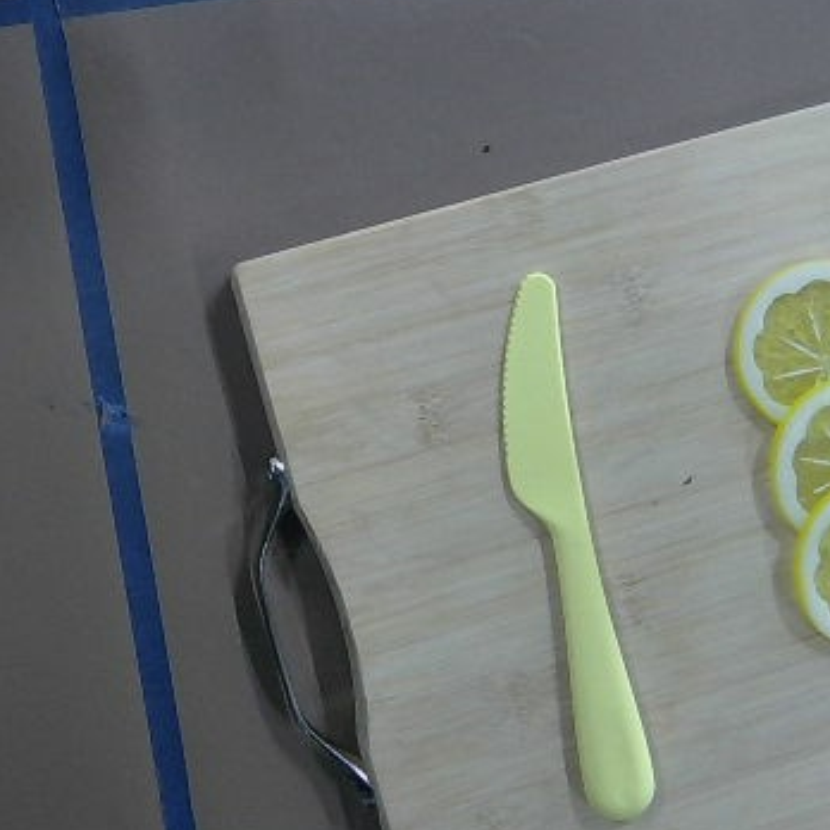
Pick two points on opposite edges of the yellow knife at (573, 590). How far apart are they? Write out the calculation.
True size ≈ 16.9 cm
Endpoints: (515, 300), (619, 820)
Size in pixels = sqrt((619 - 515)^2 + (820 - 300)^2) = 530 px
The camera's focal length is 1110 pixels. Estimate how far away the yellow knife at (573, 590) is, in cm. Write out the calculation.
Depth = focal length * true size / size in pixels = 1110 * 16.9 / 530 = 35.4 cm
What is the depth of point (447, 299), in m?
0.357
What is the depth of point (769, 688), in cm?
36.5
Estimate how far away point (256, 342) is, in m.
0.352
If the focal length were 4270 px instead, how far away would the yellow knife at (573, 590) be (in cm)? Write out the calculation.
Depth = focal length * true size / size in pixels = 4270 * 16.9 / 530 = 136.2 cm
